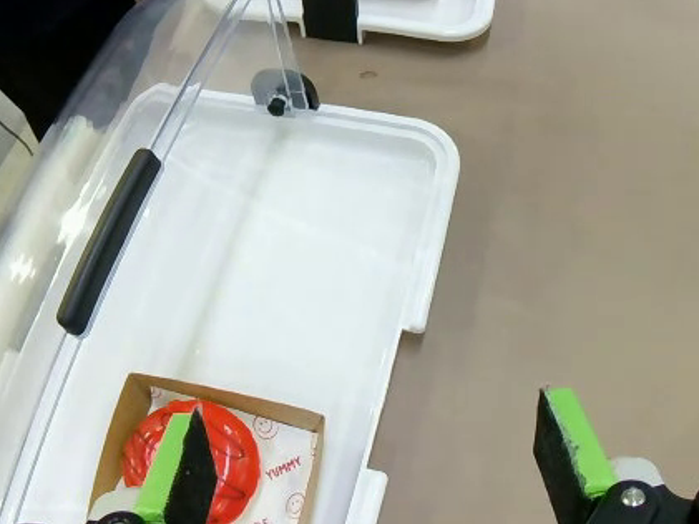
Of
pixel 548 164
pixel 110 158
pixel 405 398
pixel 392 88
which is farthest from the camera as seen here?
pixel 392 88

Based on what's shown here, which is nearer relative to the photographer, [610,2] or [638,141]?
[638,141]

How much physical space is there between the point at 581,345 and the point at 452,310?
0.333ft

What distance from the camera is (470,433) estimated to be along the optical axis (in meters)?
0.401

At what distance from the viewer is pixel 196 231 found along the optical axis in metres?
0.478

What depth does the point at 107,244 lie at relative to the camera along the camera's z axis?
25.3cm

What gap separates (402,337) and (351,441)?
0.281 feet

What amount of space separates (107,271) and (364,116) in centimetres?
29.5

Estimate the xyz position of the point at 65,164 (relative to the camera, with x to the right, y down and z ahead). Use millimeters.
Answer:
(-162, -54, 314)

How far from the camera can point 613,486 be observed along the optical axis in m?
0.099

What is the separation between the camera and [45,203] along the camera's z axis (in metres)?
0.302

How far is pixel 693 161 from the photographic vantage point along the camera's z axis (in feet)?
1.586

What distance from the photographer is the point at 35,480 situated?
0.398 meters

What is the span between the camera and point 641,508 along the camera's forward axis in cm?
9.1

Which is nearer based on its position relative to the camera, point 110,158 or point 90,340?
point 110,158

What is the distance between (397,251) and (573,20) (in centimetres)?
33.2

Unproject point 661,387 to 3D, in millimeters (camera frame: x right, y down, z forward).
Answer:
(232, 96, 402)

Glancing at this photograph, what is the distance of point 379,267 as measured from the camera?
45.4 cm

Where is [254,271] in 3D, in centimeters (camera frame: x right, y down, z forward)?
(-7.3, 0.7, 46.0)

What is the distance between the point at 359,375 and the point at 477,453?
0.099m

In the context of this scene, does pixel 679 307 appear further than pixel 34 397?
Yes

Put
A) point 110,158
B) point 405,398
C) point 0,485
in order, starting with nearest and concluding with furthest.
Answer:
1. point 0,485
2. point 110,158
3. point 405,398

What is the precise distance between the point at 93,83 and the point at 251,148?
7.17 inches
